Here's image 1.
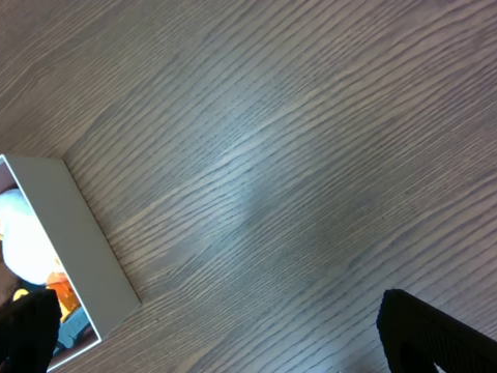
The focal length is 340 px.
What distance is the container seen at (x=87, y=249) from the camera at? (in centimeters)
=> about 32.8 cm
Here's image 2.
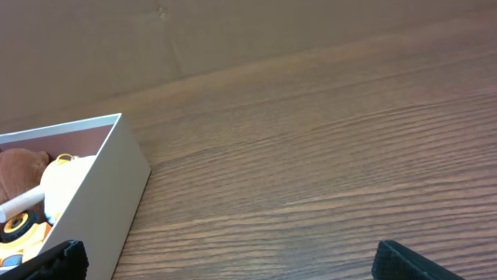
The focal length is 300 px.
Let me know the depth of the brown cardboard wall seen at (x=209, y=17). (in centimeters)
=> about 55.3 cm
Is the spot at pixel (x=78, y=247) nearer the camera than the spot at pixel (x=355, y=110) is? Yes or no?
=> yes
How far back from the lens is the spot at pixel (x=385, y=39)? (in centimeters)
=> about 56.8 cm
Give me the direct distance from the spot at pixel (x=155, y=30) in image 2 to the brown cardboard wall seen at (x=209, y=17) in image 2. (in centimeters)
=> about 10.3 cm
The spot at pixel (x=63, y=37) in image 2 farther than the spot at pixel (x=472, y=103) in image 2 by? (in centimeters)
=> about 16.6 cm
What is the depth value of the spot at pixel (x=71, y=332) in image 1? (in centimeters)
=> about 32.0 cm
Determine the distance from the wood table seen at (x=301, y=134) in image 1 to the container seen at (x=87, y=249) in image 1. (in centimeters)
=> about 24.8 cm
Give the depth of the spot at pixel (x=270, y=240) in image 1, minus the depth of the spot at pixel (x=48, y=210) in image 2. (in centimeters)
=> 7.8 cm
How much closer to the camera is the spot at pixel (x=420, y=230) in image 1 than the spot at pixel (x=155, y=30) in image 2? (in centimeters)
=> 20.9 cm
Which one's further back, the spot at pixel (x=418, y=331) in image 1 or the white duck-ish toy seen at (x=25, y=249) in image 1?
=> the white duck-ish toy seen at (x=25, y=249) in image 1
